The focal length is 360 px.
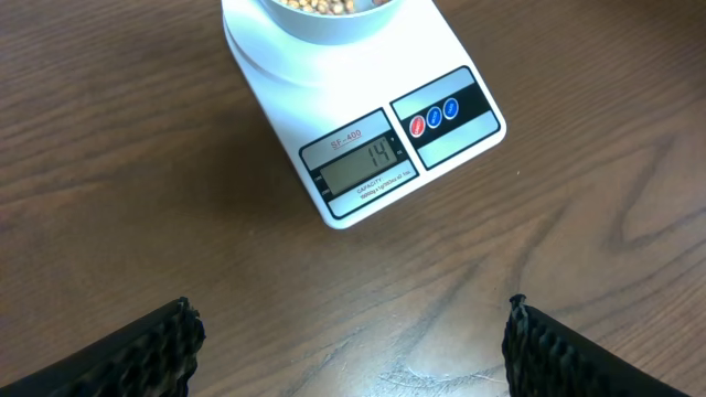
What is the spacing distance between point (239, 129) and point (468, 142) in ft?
0.549

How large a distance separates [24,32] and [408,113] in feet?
0.964

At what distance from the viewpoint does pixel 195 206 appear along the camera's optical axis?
0.252 meters

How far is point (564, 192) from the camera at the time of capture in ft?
0.898

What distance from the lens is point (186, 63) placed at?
271 mm

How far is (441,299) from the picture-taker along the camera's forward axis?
0.252 metres

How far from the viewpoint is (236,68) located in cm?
27.4

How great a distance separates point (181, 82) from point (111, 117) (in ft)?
0.183

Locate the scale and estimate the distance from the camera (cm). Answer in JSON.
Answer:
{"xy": [364, 145], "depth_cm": 24.9}

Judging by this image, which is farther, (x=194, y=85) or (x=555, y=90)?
(x=555, y=90)

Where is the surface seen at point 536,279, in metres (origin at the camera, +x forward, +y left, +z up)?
(0.260, -0.132, -0.059)

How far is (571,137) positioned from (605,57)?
0.081 meters

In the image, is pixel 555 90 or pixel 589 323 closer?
pixel 589 323

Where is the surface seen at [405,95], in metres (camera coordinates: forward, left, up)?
(0.255, -0.035, 0.074)

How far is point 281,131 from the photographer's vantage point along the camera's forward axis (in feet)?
0.798

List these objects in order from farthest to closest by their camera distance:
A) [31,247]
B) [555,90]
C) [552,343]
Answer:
[555,90] > [31,247] > [552,343]

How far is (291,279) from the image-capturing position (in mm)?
248

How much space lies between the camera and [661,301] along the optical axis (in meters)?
0.263
